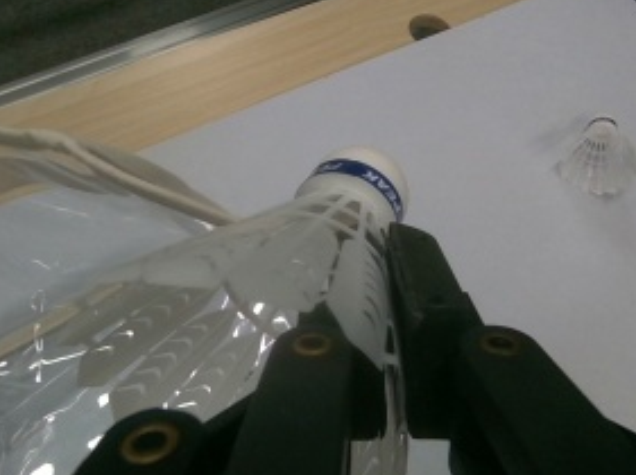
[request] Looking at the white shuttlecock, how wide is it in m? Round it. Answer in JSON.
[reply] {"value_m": 0.06}
